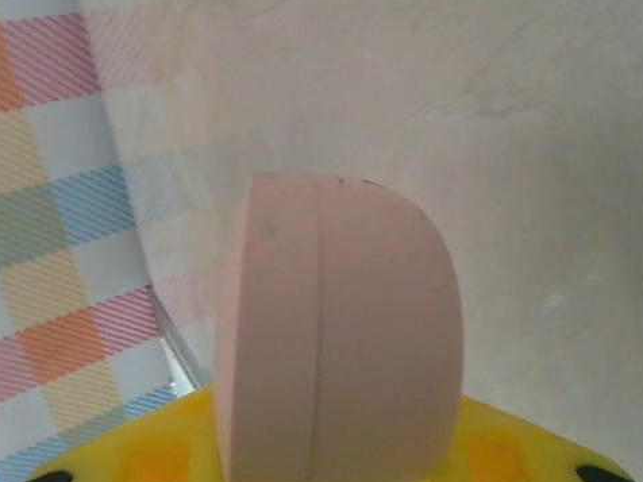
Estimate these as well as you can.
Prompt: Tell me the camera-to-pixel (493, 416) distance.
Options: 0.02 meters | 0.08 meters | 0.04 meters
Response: 0.08 meters

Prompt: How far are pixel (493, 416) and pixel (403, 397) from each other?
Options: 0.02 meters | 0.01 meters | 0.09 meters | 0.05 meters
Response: 0.02 meters

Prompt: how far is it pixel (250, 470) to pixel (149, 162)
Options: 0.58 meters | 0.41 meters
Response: 0.41 meters

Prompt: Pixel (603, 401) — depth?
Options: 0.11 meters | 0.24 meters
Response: 0.11 meters

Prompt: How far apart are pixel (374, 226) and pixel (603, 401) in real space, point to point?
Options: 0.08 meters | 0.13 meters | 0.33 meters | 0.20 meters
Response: 0.08 meters

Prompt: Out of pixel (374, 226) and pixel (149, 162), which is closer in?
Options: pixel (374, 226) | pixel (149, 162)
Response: pixel (374, 226)

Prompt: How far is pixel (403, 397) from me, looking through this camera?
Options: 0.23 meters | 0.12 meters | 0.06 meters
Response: 0.06 meters

